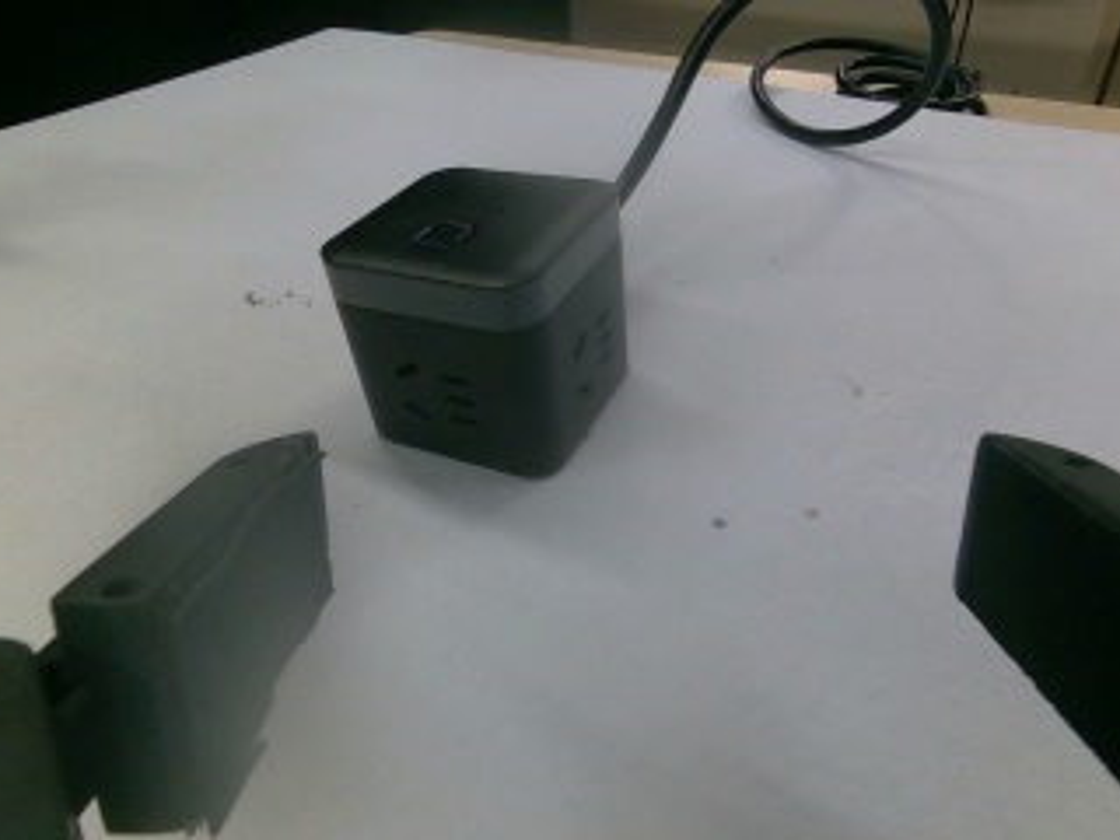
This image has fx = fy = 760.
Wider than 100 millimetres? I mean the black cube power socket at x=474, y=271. no
